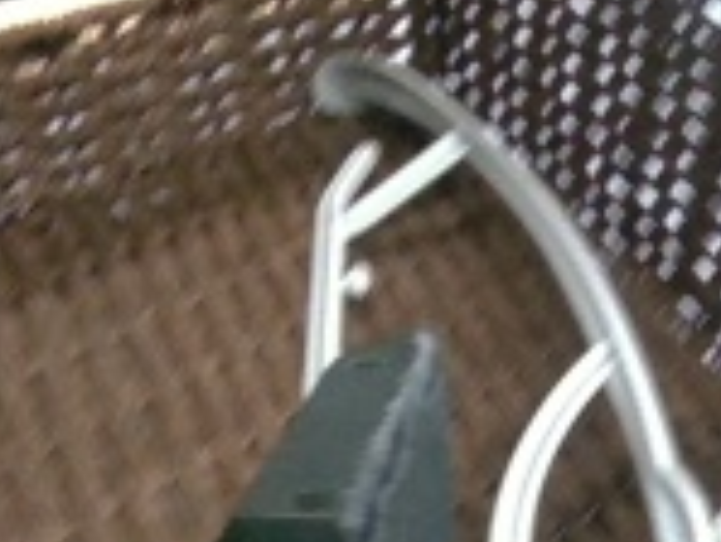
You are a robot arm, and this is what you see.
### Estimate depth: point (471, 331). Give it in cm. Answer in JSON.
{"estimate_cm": 31.6}

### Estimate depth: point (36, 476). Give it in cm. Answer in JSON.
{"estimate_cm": 29.0}

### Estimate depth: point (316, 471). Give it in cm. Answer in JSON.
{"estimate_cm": 7.8}

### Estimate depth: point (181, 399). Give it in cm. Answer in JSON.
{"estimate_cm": 30.5}

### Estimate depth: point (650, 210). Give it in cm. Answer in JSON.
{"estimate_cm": 30.7}

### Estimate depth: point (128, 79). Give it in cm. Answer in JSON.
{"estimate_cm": 34.2}

